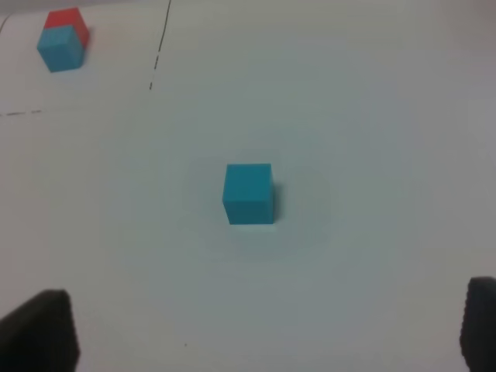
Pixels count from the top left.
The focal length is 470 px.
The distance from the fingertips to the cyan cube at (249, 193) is 28.6 cm.
